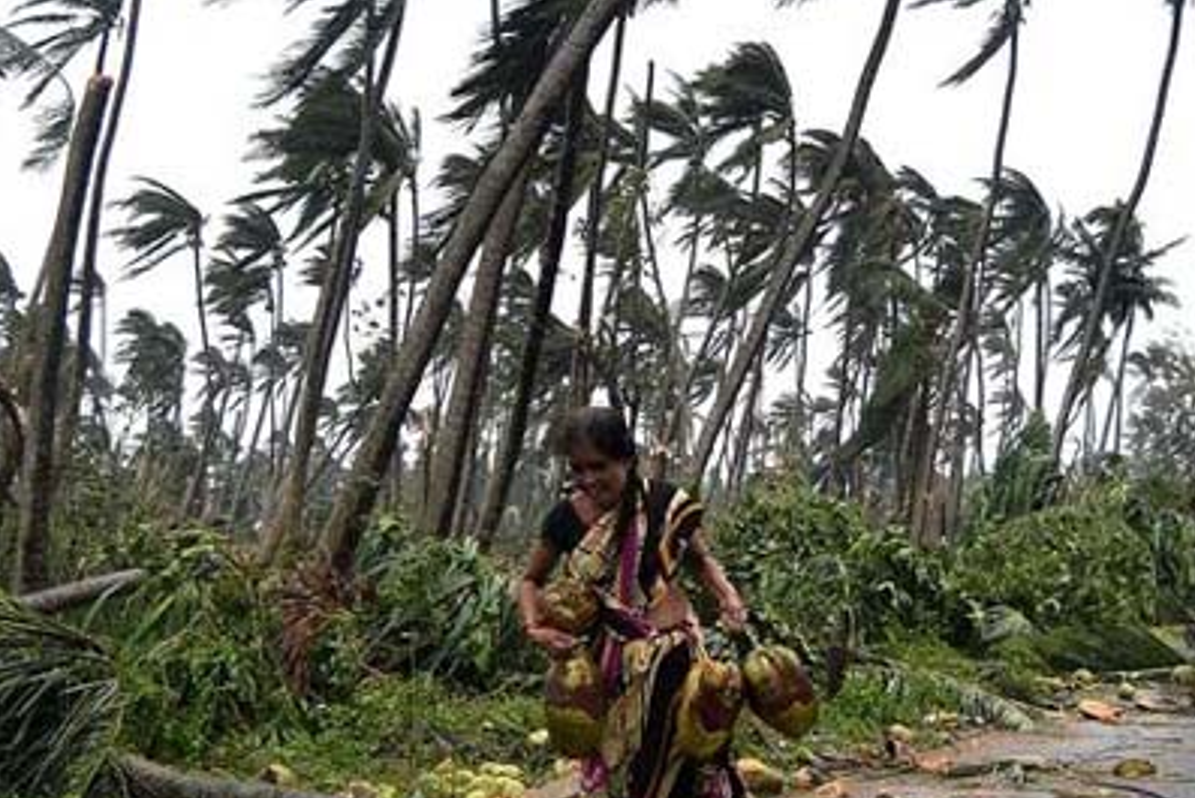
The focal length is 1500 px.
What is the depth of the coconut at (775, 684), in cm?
338.3
